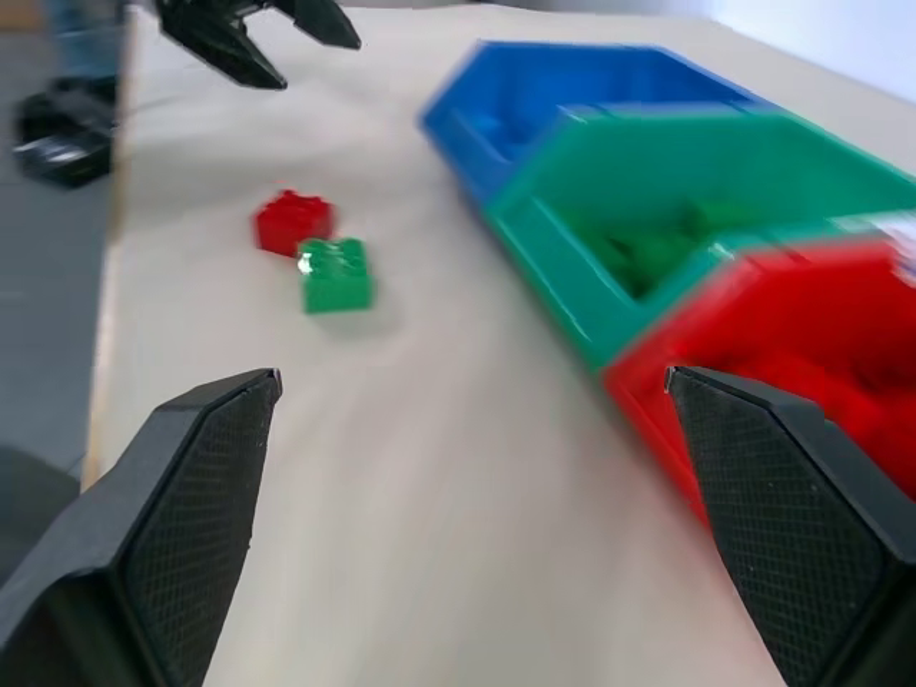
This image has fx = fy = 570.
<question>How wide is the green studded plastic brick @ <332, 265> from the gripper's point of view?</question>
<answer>30 mm</answer>
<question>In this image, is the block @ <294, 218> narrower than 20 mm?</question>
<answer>no</answer>
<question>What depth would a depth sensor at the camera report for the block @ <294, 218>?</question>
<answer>281 mm</answer>
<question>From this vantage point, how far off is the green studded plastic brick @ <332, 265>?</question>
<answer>257 mm</answer>
